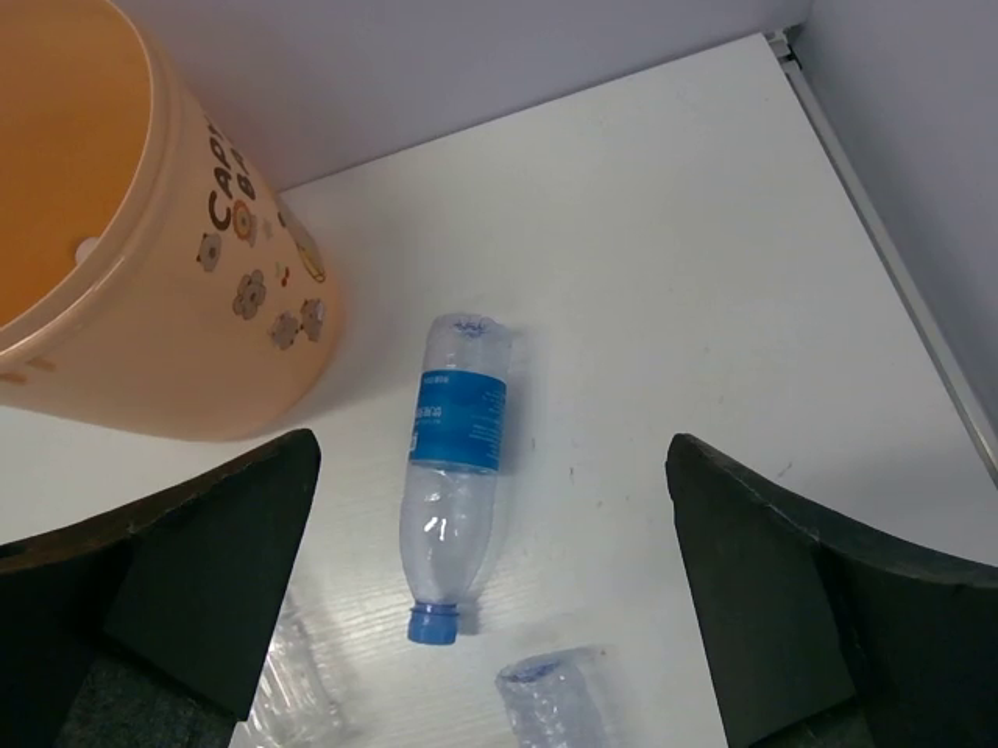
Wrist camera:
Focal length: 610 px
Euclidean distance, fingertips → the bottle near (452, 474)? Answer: 264 millimetres.
